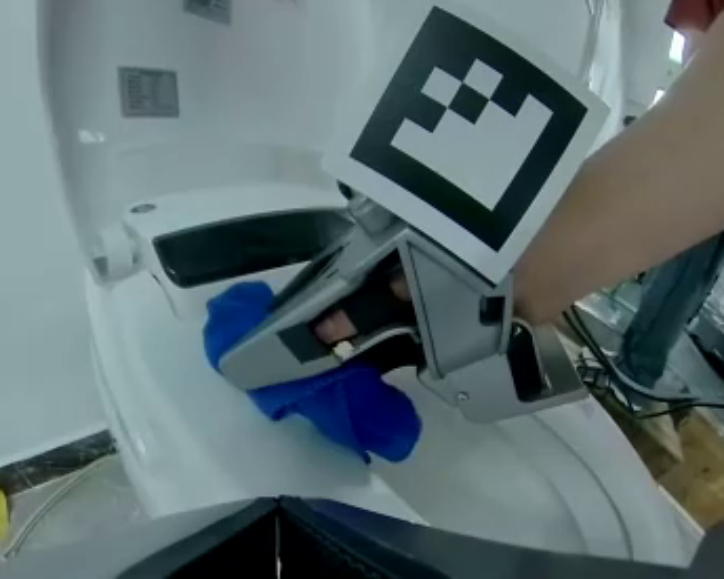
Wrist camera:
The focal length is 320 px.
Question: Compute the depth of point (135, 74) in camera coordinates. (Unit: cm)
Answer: 18.4 centimetres

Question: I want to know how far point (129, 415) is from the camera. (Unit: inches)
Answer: 5.7 inches

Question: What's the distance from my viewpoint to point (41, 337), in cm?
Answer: 29.5 centimetres

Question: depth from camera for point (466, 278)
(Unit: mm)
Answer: 117 millimetres

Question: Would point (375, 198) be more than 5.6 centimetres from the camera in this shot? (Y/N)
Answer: Y

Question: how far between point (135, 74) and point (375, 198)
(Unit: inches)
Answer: 9.0 inches

